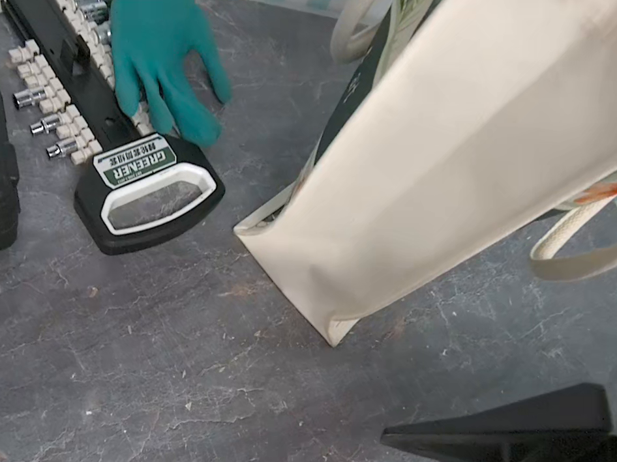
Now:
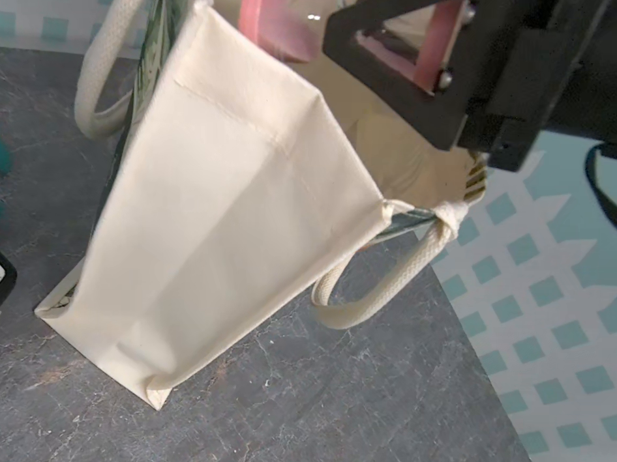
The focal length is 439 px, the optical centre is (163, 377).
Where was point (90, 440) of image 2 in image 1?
[269, 355]
